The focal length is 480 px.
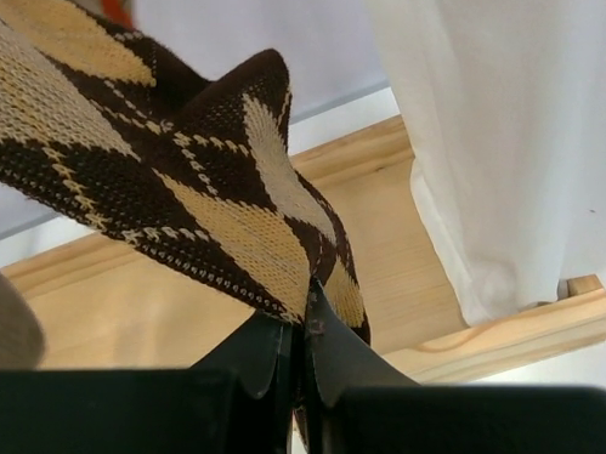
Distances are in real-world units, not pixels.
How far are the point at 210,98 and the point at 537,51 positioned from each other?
13.7 centimetres

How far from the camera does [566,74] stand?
17.0 centimetres

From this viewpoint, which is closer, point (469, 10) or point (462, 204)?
point (469, 10)

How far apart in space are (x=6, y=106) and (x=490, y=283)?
1.080 feet

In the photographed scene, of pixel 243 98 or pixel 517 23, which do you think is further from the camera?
pixel 517 23

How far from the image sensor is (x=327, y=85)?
1.909 ft

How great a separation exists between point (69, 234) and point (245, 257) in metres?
0.57

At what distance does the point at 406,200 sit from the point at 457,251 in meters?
0.08

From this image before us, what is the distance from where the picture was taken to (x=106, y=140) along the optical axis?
92 mm

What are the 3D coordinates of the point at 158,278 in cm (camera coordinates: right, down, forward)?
(-15.2, 5.4, 49.4)

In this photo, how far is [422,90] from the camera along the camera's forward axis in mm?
348

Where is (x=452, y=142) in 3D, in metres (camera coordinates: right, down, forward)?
(0.103, -0.058, 0.330)

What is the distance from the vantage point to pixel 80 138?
89mm

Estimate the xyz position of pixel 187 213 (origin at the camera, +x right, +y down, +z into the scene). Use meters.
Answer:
(-0.024, -0.003, 0.098)

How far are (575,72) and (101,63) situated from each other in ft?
0.51

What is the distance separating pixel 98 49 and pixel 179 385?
95mm

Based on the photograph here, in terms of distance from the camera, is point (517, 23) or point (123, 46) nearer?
point (123, 46)

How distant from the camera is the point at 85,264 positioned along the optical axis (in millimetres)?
515

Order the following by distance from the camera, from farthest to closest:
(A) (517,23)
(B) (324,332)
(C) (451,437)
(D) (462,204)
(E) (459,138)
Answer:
(D) (462,204)
(E) (459,138)
(A) (517,23)
(B) (324,332)
(C) (451,437)

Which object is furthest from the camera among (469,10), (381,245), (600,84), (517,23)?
(381,245)

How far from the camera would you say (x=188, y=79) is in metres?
0.12

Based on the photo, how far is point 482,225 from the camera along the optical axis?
1.035 ft

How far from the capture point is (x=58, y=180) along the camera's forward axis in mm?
83
